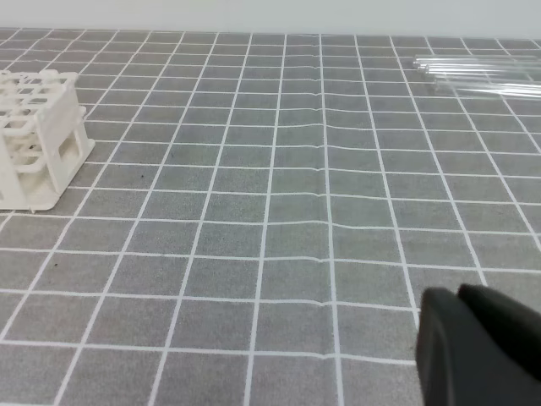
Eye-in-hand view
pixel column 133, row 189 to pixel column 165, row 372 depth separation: 13.5 cm.
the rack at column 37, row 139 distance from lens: 36.4 cm.
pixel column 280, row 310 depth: 29.9 cm.
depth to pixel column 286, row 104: 52.2 cm.
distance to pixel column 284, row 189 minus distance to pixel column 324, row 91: -14.7 cm.
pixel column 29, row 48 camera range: 65.6 cm.
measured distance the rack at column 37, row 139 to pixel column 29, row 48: 35.9 cm.
